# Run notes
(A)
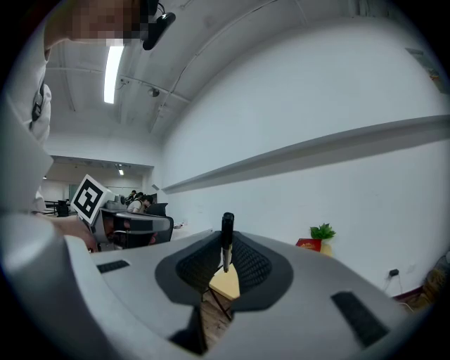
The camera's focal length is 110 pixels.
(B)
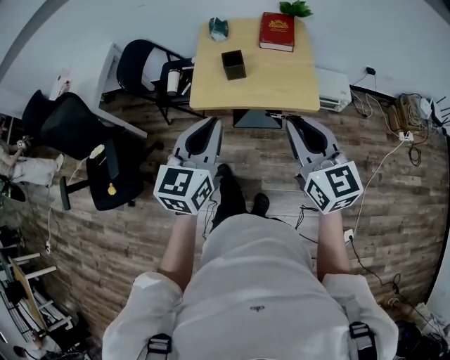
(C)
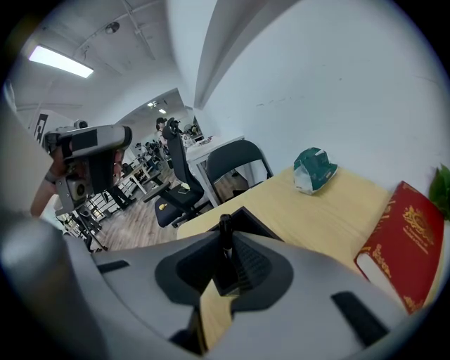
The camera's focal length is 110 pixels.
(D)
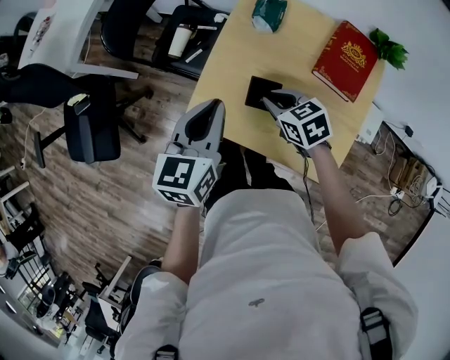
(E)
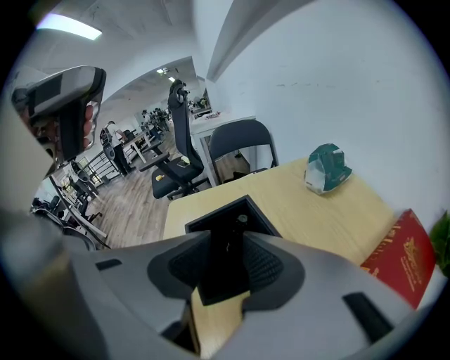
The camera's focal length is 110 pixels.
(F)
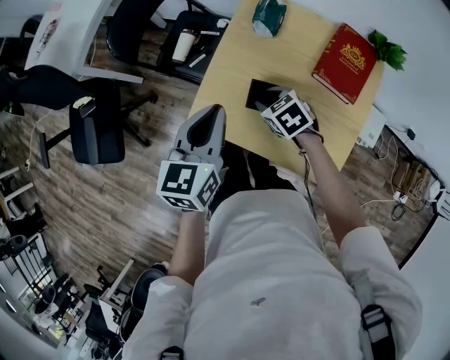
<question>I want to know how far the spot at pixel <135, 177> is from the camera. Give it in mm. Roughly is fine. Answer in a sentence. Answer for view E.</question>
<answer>The z-distance from the camera to the spot at pixel <135, 177> is 2314 mm.</answer>
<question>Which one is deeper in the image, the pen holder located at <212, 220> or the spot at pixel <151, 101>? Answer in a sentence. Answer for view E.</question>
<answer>As for the spot at pixel <151, 101> and the pen holder located at <212, 220>, the farther away is the spot at pixel <151, 101>.</answer>
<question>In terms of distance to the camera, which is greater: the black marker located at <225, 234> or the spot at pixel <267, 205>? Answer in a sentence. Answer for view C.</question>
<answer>Of the black marker located at <225, 234> and the spot at pixel <267, 205>, the more distant from the viewpoint is the spot at pixel <267, 205>.</answer>
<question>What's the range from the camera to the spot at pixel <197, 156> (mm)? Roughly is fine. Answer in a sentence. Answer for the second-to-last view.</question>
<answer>The camera's distance to the spot at pixel <197, 156> comes out to 1029 mm.</answer>
